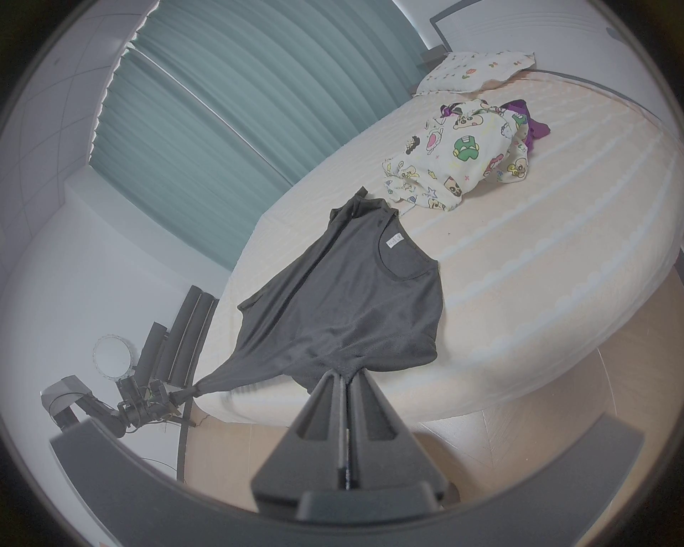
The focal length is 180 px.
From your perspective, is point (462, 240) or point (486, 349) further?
point (462, 240)

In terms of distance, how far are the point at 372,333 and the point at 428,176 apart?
11.86 inches

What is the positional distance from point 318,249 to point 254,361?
31.7 cm

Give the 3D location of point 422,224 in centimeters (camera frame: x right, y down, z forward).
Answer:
(15.1, -9.2, 32.1)

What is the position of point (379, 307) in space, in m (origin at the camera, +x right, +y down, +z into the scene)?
(0.056, 0.049, 0.268)

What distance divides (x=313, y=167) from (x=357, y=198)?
4.610 ft

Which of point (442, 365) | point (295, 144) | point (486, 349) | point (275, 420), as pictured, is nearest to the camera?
point (486, 349)

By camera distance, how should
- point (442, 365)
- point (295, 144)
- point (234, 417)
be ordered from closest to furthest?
point (442, 365), point (234, 417), point (295, 144)

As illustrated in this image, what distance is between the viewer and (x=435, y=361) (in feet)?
0.64

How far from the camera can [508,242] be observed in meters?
0.20

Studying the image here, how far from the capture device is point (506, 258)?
0.634 feet

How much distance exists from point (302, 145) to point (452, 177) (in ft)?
5.19

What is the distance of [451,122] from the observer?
9.65 inches

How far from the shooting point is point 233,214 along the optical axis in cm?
187.8

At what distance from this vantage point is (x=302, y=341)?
1.068 ft

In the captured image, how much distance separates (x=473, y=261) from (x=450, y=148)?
197mm

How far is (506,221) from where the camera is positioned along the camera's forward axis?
214mm

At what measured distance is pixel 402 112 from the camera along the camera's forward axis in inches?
32.48

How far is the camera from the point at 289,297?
0.45 m

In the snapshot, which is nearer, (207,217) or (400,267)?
(400,267)

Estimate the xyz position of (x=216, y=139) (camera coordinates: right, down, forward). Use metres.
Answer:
(-1.148, -1.230, 1.244)

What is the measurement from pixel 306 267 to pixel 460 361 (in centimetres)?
39.0

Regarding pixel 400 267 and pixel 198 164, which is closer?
pixel 400 267
